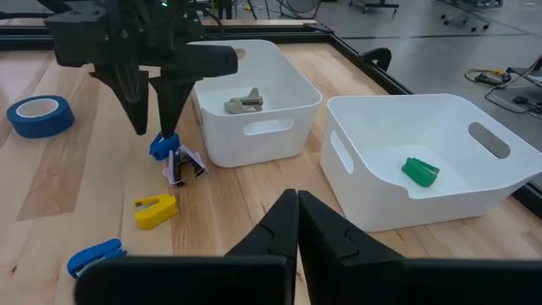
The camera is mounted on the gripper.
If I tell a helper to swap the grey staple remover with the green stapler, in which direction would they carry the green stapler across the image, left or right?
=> Left.
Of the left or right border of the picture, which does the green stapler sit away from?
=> Left.
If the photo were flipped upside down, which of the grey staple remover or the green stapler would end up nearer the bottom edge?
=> The grey staple remover.
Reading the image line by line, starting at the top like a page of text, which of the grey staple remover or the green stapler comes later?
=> The green stapler.
